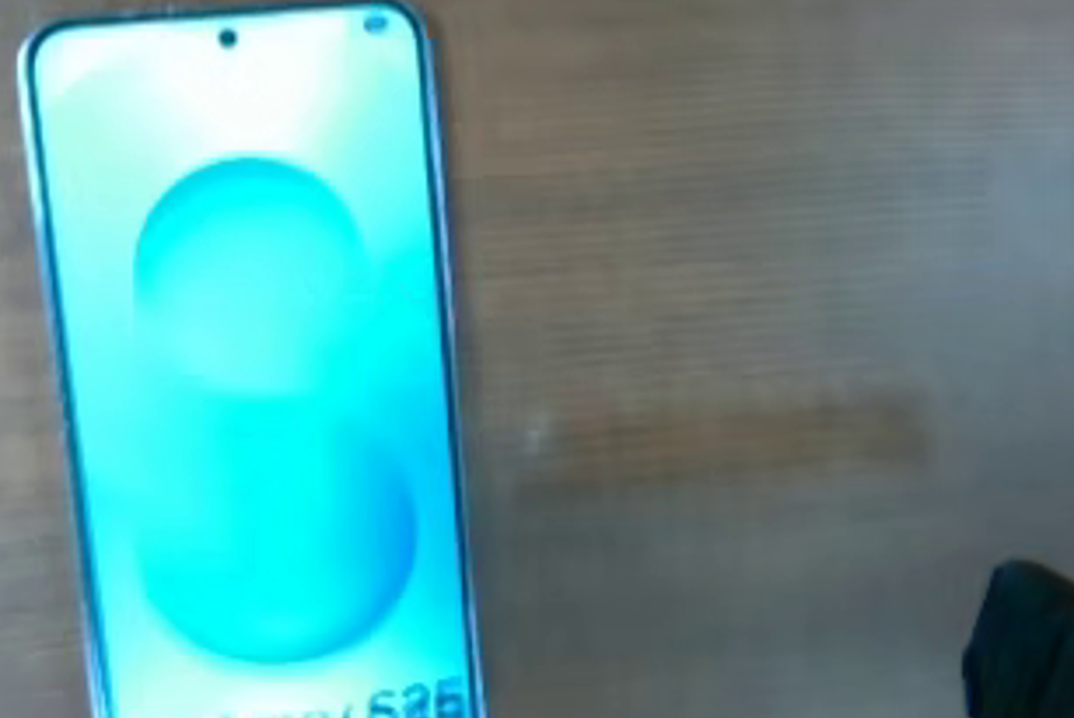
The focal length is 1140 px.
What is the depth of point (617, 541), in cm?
22.5
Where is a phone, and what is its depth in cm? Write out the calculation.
Location: (229, 127)
Opposite edges: (68, 424), (452, 389)
Size in pixels = sqrt((452 - 68)^2 + (424 - 389)^2) = 386 px
True size: about 6.9 cm
Distance from the camera = focal length * true size / size in pixels = 1140 * 6.9 / 386 = 20.4 cm
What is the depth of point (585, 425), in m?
0.22
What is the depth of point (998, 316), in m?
0.24
